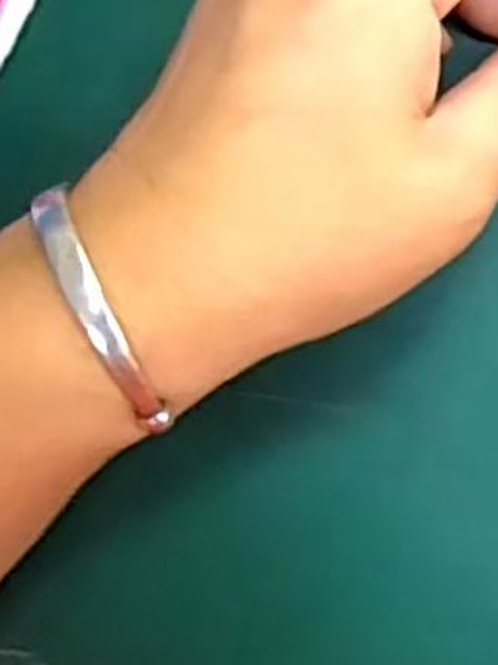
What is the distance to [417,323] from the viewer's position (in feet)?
0.77

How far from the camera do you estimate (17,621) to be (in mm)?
243

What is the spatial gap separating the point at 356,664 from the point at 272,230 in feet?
0.37

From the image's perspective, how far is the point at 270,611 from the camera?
0.787 feet

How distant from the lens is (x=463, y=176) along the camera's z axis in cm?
18.6

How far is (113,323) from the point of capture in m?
0.18

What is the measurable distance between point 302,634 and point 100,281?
0.10 meters

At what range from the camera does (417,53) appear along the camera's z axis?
0.17 metres

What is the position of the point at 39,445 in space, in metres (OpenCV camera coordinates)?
(-0.037, 0.019, 0.188)

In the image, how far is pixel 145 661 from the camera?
0.788 feet

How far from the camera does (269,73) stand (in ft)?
0.56

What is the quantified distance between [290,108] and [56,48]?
0.318 feet

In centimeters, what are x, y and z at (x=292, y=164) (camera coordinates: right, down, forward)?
(0.7, -2.8, 17.1)

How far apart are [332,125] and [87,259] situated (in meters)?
0.05

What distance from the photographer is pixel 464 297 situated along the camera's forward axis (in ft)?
0.76

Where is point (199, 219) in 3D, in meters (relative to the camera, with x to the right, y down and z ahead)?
(-0.008, -0.020, 0.176)
